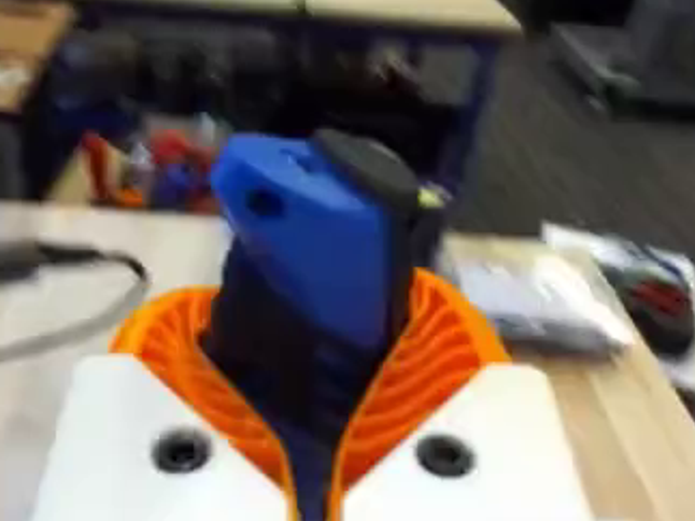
Given pixel (440, 16) and pixel (511, 175), return the one closer to the camera. Tell me briefly.
Pixel (440, 16) is nearer.

Estimate the distance that separates pixel (440, 16) and pixel (633, 153). Tell me briefly.
Best guess: 1.7 m.

Estimate depth: pixel (633, 153). Tell me briefly.
The camera is 3.7 m from pixel (633, 153).

What's the distance to pixel (97, 5) from the camera position? Tell me briefly.
Approximately 2.1 m.

Is distance camera to pixel (515, 212) smaller than 2 m?
No.

In this picture, how far from the camera is pixel (493, 18)? Tell me briefly.
2.4 m or so.

